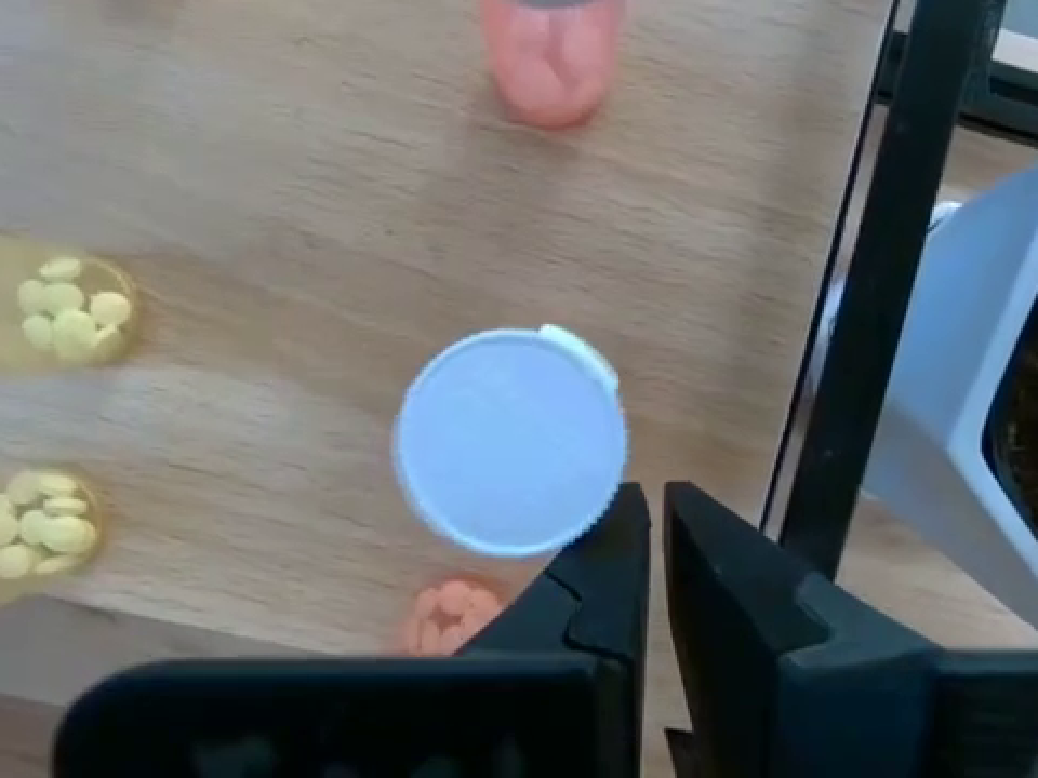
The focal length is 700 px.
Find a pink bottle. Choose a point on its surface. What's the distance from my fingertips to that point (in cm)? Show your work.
Where the fingertips would meet: pixel (664, 511), depth ≈ 10.9 cm
Pink bottle: pixel (537, 89), depth ≈ 12.8 cm
Forward = object depth - fingertip depth = 12.8 - 10.9 = 1.9 cm
Right of the fingertips ≈ -2.1 cm
Down from the fingertips ≈ -7.4 cm
Straight-line distance = sqrt(forward^2 + right^2 + down^2) = sqrt(1.9^2 + (-2.1)^2 + (-7.4)^2) = 7.9 cm
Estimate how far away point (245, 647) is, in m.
0.142
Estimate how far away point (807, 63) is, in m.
0.141
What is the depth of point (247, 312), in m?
0.139
